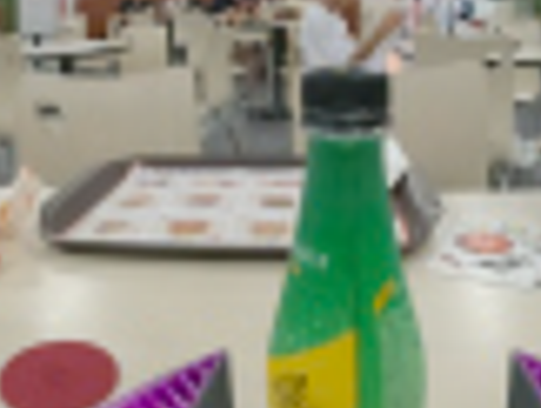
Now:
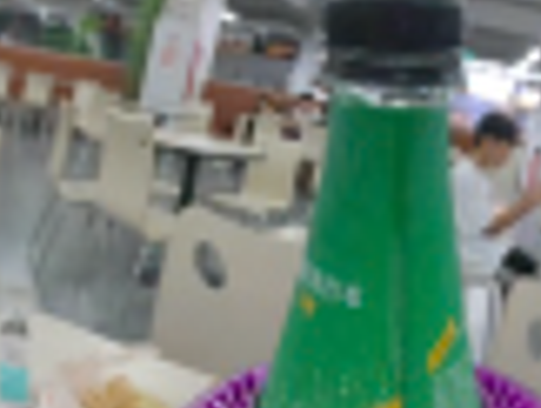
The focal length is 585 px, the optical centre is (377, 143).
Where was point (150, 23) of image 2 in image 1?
out of view
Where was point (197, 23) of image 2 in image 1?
out of view
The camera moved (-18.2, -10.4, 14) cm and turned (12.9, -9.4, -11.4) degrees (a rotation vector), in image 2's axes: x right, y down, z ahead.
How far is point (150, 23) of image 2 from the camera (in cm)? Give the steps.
Same point in image 1: out of view, so can't triangulate
Depth by eye ≈ 607.1 cm
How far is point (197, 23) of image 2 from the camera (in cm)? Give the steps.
Same point in image 1: out of view, so can't triangulate
Depth by eye ≈ 580.9 cm
